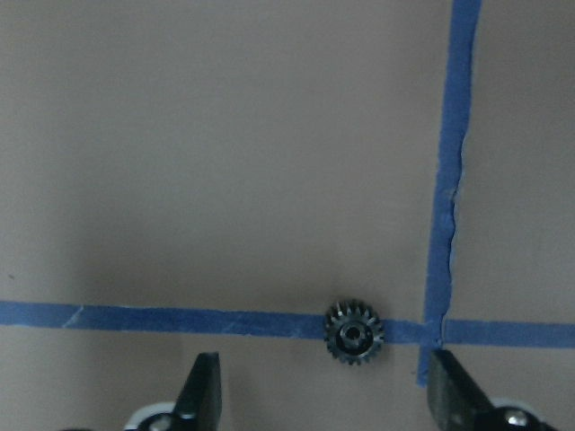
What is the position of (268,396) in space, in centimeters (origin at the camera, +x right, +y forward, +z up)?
(-0.9, 16.7, -7.2)

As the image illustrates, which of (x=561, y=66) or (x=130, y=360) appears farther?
(x=130, y=360)

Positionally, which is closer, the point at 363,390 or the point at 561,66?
the point at 561,66

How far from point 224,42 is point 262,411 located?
14.3cm

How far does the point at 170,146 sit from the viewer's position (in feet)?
0.504

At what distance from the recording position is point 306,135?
0.496ft

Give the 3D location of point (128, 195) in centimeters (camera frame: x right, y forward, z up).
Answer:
(-6.1, 15.7, 0.8)

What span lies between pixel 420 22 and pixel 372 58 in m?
0.020

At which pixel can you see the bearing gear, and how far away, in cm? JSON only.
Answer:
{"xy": [352, 331], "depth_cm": 15.8}

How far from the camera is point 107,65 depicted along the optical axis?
15.0cm

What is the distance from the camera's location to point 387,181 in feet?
0.501

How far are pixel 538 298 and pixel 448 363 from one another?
0.162ft

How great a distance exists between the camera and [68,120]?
153 mm

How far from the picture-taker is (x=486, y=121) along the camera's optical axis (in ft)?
0.486

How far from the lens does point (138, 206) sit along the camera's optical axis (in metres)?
0.157

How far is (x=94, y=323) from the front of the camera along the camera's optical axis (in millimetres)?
165

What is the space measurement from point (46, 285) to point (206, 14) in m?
0.120
